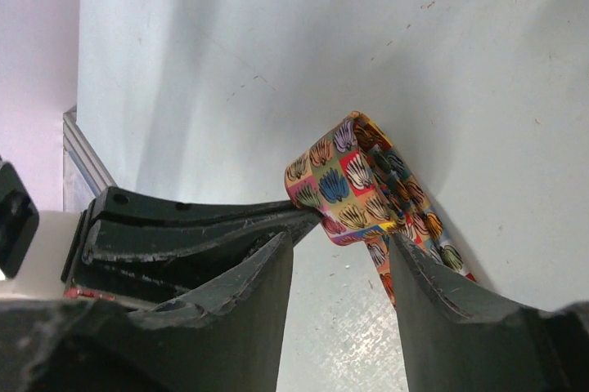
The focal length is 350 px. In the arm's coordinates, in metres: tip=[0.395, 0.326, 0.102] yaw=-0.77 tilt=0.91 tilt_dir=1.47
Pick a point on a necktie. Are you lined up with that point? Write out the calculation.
Necktie: at (351, 180)
Going straight down, the gripper lands at: (428, 200)
Offset right in the image ≈ -0.027 m
Offset up in the image ≈ 0.016 m
Image right, in the arm's axes = (cos(yaw), sin(yaw)) = (cos(-0.77), sin(-0.77)) = (0.718, -0.696)
Image up, in the arm's axes = (-sin(yaw), cos(yaw)) = (0.696, 0.718)
Move = offset right × image right + offset up × image up = -0.027 × (0.718, -0.696) + 0.016 × (0.696, 0.718) = (-0.008, 0.030) m
Goal = tip + move = (0.395, 0.326) + (-0.008, 0.030) = (0.387, 0.356) m
Length of the move = √((-0.008)² + 0.030²) = 0.031 m
Lined up (within 0.02 m)? 0.031 ≥ 0.02, so no
